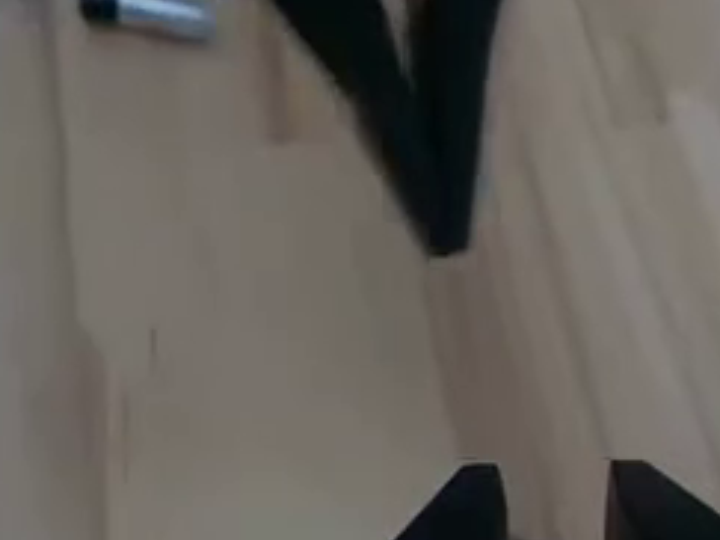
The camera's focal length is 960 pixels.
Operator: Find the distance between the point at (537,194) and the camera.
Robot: 14.1 inches
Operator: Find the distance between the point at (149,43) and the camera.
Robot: 14.4 inches
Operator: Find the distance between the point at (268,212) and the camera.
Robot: 13.4 inches
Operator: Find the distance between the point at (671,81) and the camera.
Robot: 15.5 inches
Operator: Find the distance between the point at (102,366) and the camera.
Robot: 12.1 inches
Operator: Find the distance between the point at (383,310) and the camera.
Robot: 13.0 inches
